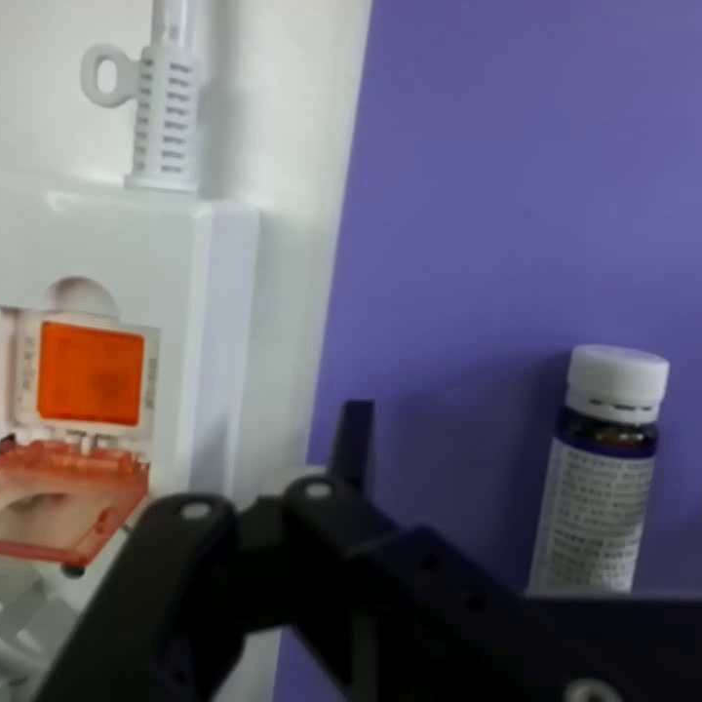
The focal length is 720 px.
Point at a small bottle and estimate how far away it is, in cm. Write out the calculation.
Location: (598, 481)
Edge pixels: (549, 466), (650, 482)
Size in pixels = √((650 − 549)² + (482 − 466)²) = 102 px
Real size ≈ 2.3 cm
Distance = focal length × real size / size in pixels = 720 × 2.3 / 102 = 16.2 cm
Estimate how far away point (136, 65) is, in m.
0.15
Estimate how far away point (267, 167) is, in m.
0.17
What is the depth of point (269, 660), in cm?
20.1
